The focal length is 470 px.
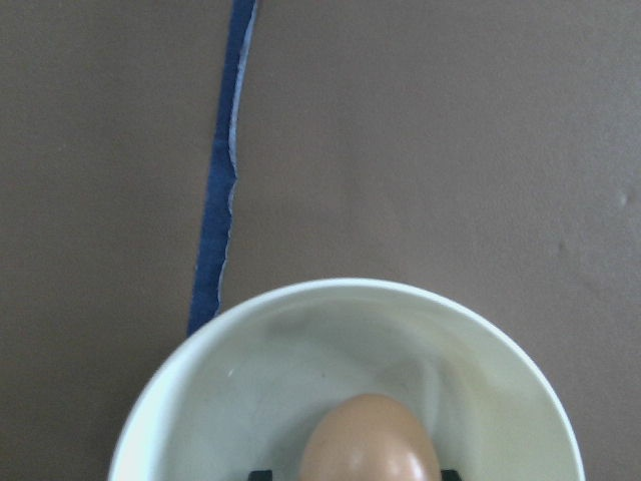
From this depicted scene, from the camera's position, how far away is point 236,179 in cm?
16.2

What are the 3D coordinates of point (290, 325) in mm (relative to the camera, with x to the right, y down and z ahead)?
(-10, 28, 158)

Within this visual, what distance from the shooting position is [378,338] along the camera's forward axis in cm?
16.0

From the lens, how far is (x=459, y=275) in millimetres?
165

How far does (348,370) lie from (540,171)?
0.321 ft

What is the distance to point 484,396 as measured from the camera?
6.35 inches

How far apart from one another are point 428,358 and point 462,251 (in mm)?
39

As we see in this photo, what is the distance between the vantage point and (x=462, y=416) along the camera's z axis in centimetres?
16.3

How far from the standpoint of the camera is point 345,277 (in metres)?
0.164

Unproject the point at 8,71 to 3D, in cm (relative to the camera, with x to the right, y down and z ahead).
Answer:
(-10.7, -5.9, 15.8)

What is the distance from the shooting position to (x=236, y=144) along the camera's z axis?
0.161 metres

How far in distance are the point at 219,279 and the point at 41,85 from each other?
0.294ft

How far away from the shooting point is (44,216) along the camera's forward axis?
15.9cm

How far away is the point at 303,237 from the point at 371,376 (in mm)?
54

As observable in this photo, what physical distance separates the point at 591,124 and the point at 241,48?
12.6 cm

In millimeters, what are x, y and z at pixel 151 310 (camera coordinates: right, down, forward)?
(-59, 23, 161)

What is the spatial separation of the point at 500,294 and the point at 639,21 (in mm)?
110

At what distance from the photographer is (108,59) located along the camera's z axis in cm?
15.9
